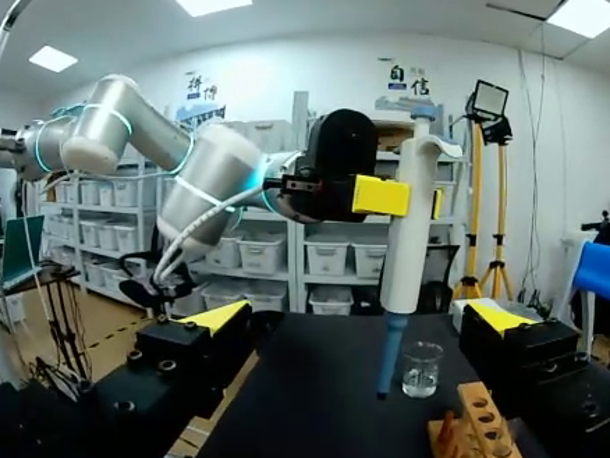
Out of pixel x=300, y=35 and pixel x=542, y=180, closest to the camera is pixel x=542, y=180.
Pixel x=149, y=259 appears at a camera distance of 7 feet.
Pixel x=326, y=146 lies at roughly 1 foot from the camera.
